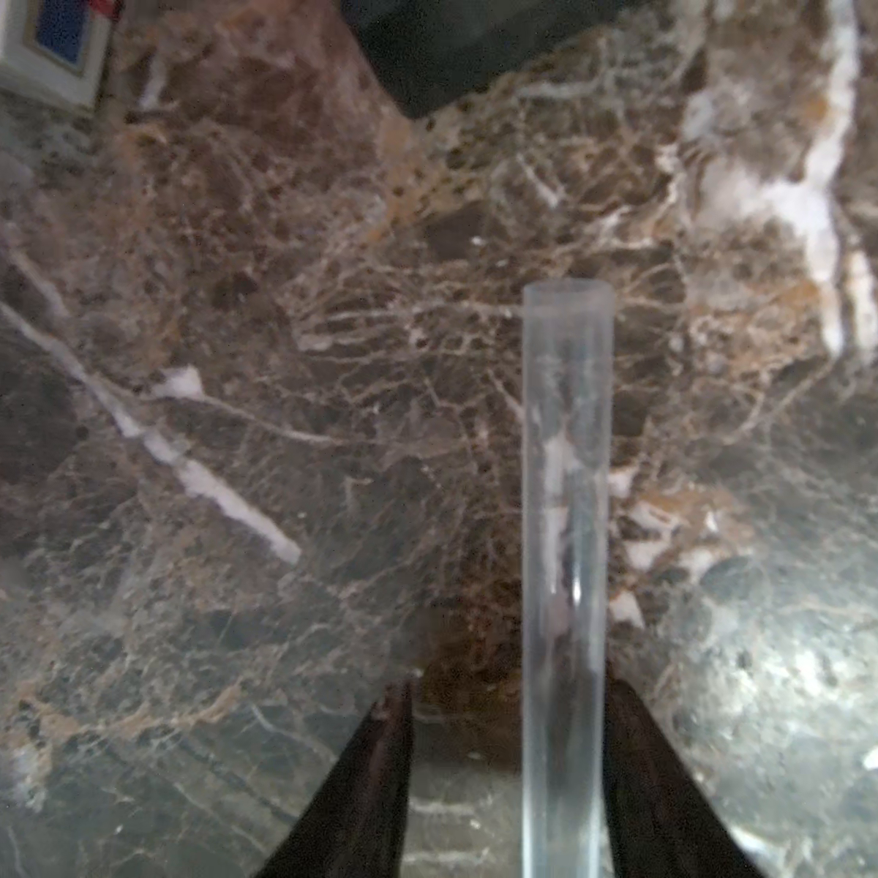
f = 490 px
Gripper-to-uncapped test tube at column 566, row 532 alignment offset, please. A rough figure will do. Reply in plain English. 1 cm to the right and 3 cm up to line up with the uncapped test tube at column 566, row 532.
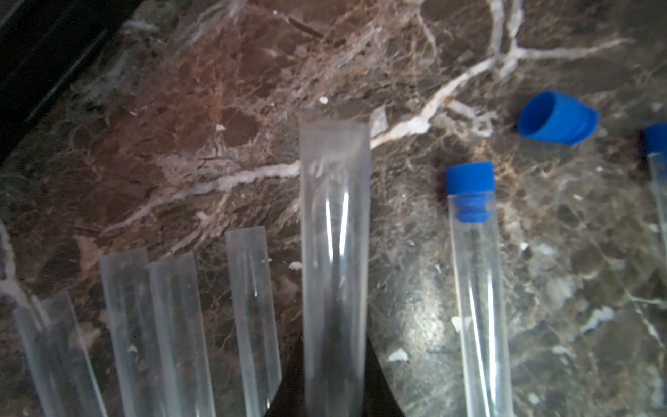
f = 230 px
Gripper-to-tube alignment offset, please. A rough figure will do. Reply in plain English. 6 cm to the right and 1 cm up to line up with the tube.
